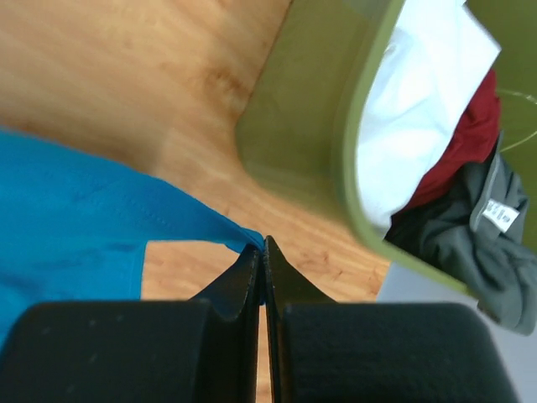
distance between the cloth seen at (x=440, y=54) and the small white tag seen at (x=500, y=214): 18 cm
